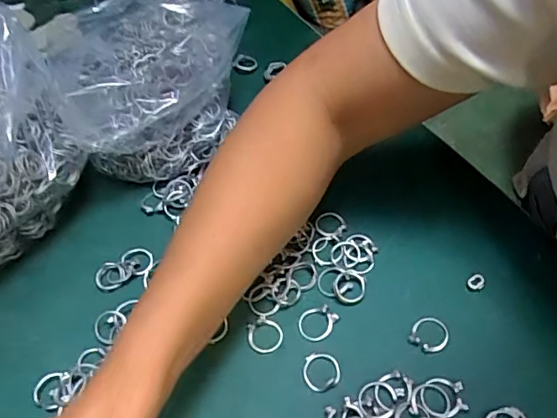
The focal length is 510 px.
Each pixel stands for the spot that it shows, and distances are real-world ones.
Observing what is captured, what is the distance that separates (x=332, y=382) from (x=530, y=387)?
0.111 m

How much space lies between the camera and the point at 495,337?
30.4 cm

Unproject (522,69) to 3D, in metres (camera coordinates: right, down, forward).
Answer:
(0.129, -0.074, 0.265)

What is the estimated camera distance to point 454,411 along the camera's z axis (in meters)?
0.281

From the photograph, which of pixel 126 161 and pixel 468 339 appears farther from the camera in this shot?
pixel 126 161

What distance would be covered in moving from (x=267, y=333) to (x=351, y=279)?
0.219ft

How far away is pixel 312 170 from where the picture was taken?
0.997 ft

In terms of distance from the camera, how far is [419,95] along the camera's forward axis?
298mm

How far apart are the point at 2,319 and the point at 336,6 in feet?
6.179

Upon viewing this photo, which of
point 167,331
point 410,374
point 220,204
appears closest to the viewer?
point 167,331

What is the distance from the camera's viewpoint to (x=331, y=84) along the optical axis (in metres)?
0.287

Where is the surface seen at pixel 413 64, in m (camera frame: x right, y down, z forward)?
(0.070, -0.075, 0.263)

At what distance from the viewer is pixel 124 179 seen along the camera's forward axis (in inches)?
16.53

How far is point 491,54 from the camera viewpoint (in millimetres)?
258

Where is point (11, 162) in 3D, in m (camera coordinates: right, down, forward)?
(-0.176, -0.031, 0.343)

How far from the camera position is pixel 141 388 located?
0.227 m

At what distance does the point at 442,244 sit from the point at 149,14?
36.6 centimetres

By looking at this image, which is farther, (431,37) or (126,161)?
(126,161)

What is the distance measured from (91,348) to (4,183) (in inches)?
4.83

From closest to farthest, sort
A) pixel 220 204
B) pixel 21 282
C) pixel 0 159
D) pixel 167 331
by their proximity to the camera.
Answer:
1. pixel 167 331
2. pixel 220 204
3. pixel 0 159
4. pixel 21 282

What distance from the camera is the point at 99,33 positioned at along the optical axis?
20.84 inches

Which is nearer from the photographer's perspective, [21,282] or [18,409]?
[18,409]

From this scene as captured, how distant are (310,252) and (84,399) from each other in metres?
0.179
